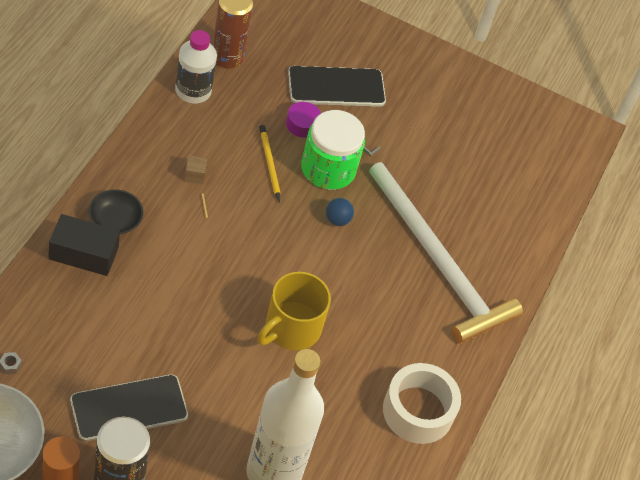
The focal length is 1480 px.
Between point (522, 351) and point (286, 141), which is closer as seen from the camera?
point (286, 141)

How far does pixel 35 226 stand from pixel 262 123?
31.47 inches

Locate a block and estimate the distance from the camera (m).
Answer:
(84,244), 2.089 m

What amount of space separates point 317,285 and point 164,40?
4.374 feet

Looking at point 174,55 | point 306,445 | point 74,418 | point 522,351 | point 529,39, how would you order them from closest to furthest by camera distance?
point 306,445 → point 74,418 → point 174,55 → point 522,351 → point 529,39

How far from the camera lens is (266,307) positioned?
2.13 m

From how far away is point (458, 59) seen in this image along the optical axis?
246.2 centimetres

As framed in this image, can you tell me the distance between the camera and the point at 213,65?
226.9 cm

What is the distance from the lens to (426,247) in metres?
2.21

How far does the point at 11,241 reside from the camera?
2914mm

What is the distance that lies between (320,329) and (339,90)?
468 millimetres

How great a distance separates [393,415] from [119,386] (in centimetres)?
37.6

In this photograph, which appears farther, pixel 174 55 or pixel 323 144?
pixel 174 55

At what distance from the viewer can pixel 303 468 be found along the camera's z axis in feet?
6.33

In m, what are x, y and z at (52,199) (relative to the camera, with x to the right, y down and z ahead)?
(-0.541, -0.082, 2.985)

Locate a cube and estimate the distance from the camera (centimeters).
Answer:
(195, 170), 221.2 centimeters

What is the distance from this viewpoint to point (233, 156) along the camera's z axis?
2.27 meters

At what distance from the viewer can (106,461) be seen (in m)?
1.83

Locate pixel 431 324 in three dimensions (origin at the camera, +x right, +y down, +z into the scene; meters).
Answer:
(0.163, 0.123, 2.157)
